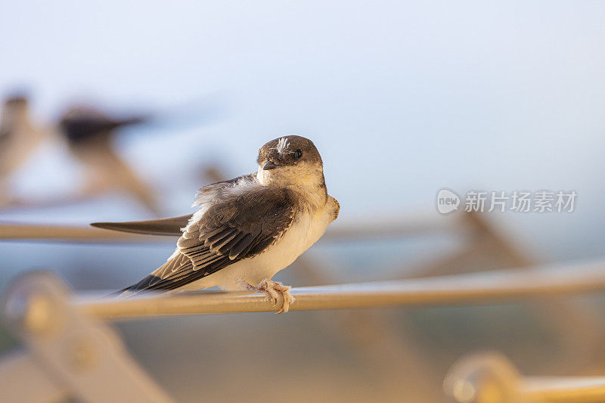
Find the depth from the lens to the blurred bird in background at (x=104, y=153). 81 cm
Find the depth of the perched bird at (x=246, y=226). 40 cm
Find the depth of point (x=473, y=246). 80 cm
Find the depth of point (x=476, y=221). 79 cm
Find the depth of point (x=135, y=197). 73 cm
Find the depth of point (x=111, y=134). 85 cm
